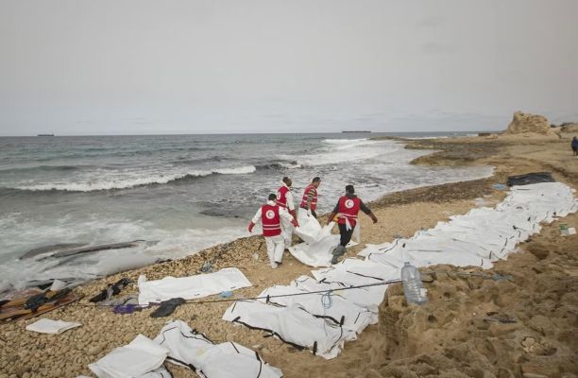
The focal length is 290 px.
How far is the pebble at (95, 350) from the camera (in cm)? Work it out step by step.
Edge pixels: (87, 353), (106, 344)
Physical size ≈ 30.5 cm
Apparent size = sqrt((106 - 87)^2 + (353 - 344)^2) = 21 px
Distance = focal length * physical size / apparent size = 290 * 30.5 / 21 = 421.2 cm
